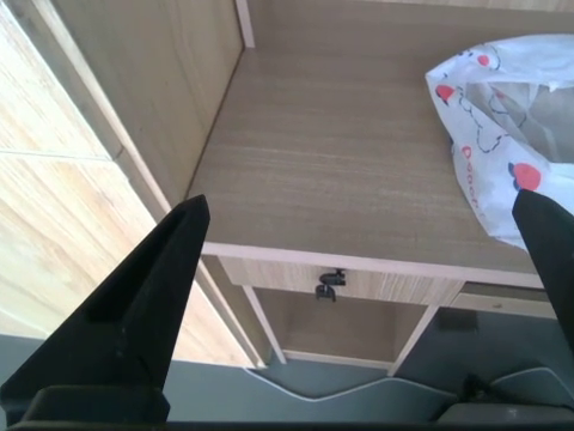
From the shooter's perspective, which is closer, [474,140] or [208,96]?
[474,140]

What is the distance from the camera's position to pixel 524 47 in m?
0.435

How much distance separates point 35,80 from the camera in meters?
0.268

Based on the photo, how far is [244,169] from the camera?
17.87 inches

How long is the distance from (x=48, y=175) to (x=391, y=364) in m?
0.780

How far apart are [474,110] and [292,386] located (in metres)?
0.812

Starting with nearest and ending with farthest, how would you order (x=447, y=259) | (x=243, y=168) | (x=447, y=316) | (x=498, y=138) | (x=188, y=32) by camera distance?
(x=498, y=138), (x=447, y=259), (x=188, y=32), (x=243, y=168), (x=447, y=316)

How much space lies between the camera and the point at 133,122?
331 mm

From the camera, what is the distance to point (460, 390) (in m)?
0.921

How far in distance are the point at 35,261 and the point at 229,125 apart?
305 millimetres

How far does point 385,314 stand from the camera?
3.011 ft

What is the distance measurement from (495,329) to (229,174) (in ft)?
2.876

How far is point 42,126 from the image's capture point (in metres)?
0.306

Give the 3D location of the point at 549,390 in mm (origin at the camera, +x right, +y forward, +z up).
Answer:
(627, 894, -419)

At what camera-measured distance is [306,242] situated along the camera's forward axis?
395 millimetres

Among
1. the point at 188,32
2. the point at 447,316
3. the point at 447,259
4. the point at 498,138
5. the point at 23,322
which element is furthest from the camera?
the point at 447,316

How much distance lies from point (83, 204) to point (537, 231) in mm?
385

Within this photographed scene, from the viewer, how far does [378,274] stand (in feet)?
1.448

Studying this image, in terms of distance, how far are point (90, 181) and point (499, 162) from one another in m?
0.353

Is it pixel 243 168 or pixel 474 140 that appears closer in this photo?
pixel 474 140

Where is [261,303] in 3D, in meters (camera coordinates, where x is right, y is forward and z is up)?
(-0.041, 0.642, -0.142)

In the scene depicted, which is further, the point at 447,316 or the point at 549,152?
the point at 447,316

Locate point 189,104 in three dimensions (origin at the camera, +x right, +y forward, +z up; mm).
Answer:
(-101, 430, 115)
